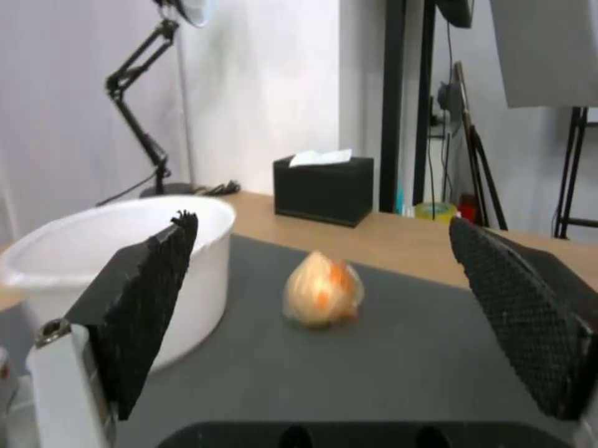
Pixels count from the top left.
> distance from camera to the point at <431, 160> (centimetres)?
167.7 cm, roughly.
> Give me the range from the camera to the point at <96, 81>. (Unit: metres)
I'd say 1.038 m.
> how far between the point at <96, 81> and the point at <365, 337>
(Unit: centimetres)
Best guess: 114.8 cm.
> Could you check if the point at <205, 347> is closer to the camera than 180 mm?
no
